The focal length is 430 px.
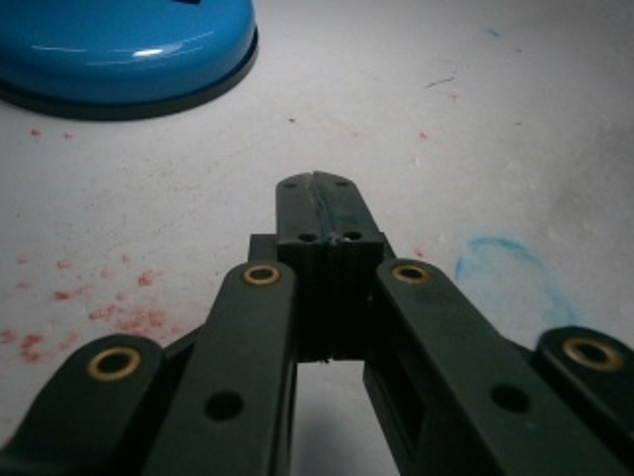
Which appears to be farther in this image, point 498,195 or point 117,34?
point 498,195

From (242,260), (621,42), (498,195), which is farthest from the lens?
(621,42)

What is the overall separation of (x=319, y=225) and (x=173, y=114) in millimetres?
124

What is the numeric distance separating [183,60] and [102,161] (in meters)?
0.056

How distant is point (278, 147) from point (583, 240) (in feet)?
0.446

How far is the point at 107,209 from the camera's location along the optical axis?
14.9cm

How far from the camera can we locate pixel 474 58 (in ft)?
0.884

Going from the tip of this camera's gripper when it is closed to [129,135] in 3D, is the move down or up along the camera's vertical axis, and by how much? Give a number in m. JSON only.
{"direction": "up", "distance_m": 0.038}

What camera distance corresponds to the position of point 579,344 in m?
0.065

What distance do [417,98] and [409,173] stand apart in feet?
0.196

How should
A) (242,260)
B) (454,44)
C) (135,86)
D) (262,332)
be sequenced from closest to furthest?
(262,332) → (242,260) → (135,86) → (454,44)

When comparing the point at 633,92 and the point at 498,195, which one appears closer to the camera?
the point at 498,195

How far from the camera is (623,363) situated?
2.41 inches

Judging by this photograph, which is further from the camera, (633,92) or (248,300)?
(633,92)

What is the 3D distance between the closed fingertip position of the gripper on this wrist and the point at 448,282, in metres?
0.041

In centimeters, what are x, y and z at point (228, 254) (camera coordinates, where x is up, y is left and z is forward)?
(-0.6, 3.1, 14.9)

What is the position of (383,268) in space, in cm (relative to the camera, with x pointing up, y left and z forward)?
(-0.6, -1.2, 8.1)

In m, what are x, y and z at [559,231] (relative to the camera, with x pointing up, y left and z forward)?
(0.003, -0.103, 0.190)

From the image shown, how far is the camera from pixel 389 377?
7.8 cm

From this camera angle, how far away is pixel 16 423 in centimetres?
10.6

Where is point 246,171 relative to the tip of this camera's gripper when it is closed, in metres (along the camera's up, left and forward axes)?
(0.023, 0.027, 0.067)

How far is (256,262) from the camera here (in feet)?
0.267

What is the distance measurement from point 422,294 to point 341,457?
0.068 m

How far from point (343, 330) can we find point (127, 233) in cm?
9.2

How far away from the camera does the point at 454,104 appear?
23.4 cm

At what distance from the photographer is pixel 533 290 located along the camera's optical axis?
16.8 centimetres

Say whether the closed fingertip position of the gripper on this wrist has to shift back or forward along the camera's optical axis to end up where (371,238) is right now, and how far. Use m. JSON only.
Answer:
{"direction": "back", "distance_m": 0.019}
